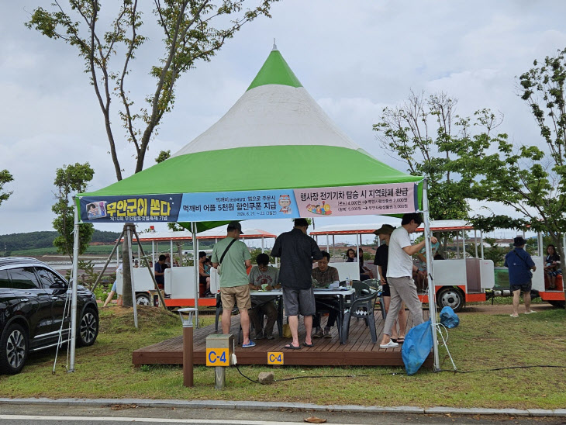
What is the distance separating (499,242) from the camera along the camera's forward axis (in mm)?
25984

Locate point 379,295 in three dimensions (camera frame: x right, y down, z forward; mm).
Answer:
(1669, 1427, 9672)

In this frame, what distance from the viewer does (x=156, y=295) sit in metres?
16.5

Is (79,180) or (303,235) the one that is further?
(79,180)

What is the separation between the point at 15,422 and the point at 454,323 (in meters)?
5.33

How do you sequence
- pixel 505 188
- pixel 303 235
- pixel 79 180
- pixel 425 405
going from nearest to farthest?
1. pixel 425 405
2. pixel 303 235
3. pixel 505 188
4. pixel 79 180

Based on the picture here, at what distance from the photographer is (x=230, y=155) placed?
347 inches

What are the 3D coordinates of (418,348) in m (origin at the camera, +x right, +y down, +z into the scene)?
(1.66, 1.67, 6.86)

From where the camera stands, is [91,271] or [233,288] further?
[91,271]

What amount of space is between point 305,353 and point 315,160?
2849 millimetres

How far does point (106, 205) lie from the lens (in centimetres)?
784

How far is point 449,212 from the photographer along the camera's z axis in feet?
67.1

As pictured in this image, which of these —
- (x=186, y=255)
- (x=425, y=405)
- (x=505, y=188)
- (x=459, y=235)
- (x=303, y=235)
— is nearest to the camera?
(x=425, y=405)

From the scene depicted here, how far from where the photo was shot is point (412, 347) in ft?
22.5

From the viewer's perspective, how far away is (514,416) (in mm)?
5242

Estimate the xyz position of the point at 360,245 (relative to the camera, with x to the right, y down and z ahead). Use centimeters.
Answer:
(234, 99, 1678)

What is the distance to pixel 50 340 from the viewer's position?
29.3ft

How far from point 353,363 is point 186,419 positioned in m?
2.62

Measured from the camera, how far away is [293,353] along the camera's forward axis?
7402 mm

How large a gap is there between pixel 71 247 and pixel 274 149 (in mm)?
21944

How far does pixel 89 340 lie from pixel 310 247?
515 cm

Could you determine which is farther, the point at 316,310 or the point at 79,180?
the point at 79,180

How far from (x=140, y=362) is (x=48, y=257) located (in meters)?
41.9
